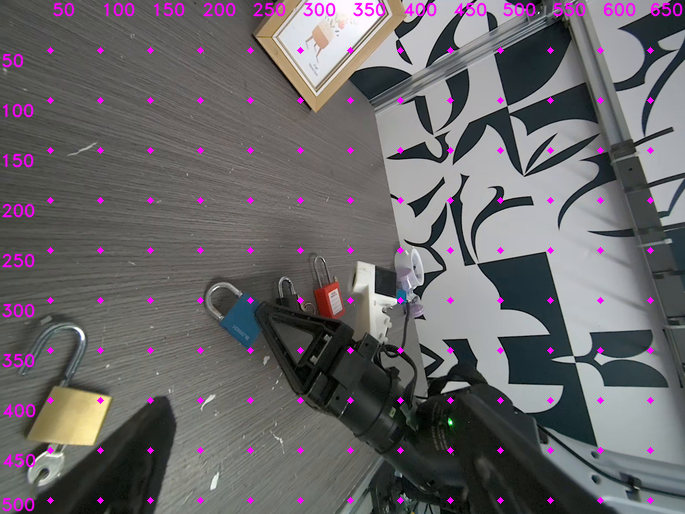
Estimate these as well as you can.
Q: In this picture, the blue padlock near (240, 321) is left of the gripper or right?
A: left
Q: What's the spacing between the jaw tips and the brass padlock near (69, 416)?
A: roughly 17.1 centimeters
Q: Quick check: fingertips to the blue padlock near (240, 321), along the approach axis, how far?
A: roughly 16.3 centimeters
